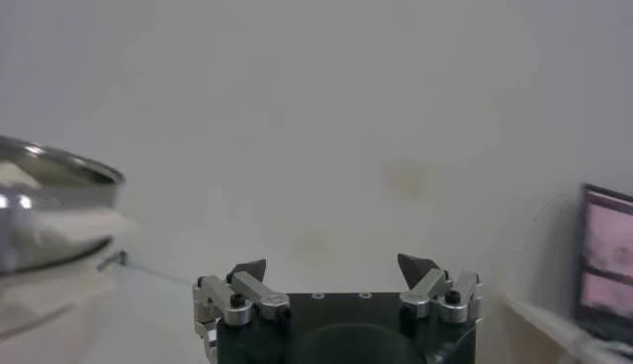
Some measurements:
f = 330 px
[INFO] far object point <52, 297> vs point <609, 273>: Point <609, 273>.
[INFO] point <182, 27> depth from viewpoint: 62.6 cm.
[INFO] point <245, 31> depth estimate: 62.5 cm.
